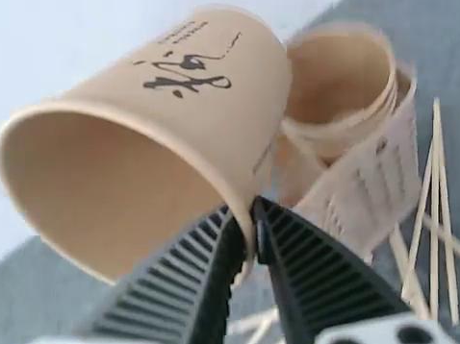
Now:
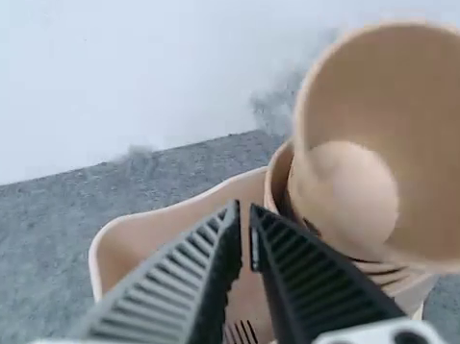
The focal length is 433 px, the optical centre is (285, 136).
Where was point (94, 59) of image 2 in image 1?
[124, 46]
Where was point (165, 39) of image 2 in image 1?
[168, 8]
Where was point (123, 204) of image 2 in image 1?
hidden
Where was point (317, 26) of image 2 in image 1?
out of view
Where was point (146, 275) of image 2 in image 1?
on the gripper
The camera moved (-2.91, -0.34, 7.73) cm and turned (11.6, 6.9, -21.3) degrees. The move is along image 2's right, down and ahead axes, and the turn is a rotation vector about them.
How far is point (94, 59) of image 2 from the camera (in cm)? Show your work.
Match in image 1: (124, 46)
Lens distortion: small
Corrected for the turn = (124, 46) rotated by (-11.6, -6.9, 21.3) degrees = (99, 69)
Parallax in y = 69 - 59 = 10 px
Pixels from centre = 69 - 136 = -67 px
Depth = (focal length · move down - pixels from centre · move ahead) / parallax = (433 · (-0.34) - (-67) · 7.73) / 10 = (-147.22 - (-517.91)) / 10 = 370.69 / 10 = 37.1 cm
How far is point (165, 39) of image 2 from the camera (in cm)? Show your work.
Match in image 1: (168, 8)
Lens distortion: small
Corrected for the turn = (168, 8) rotated by (-11.6, -6.9, 21.3) degrees = (157, 52)
Parallax in y = 52 - 39 = 13 px
Pixels from centre = 52 - 136 = -84 px
Depth = (focal length · move down - pixels from centre · move ahead) / parallax = (433 · (-0.34) - (-84) · 7.73) / 13 = (-147.22 - (-649.32)) / 13 = 502.1 / 13 = 38.6 cm
